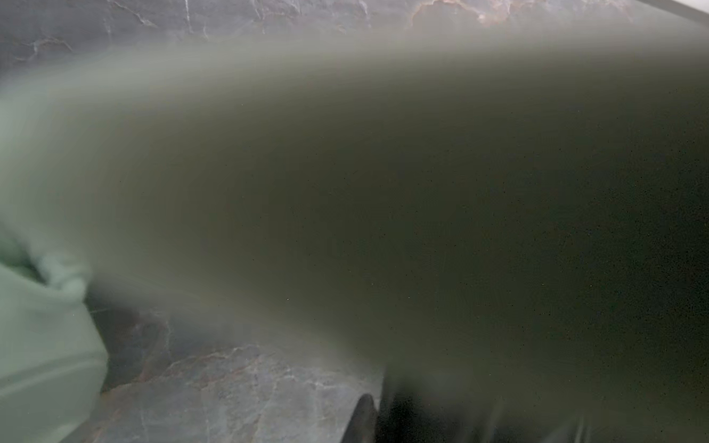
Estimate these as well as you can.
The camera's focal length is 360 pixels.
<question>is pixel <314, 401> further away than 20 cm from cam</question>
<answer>no</answer>
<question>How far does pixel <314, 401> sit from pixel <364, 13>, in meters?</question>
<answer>roughly 0.187 m</answer>
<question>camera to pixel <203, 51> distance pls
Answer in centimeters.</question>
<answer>roughly 17.5 cm</answer>
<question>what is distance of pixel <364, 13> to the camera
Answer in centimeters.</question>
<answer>roughly 19.9 cm</answer>
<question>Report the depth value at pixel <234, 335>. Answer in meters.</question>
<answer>roughly 0.153 m</answer>
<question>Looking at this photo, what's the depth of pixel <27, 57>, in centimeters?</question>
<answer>roughly 16.1 cm</answer>
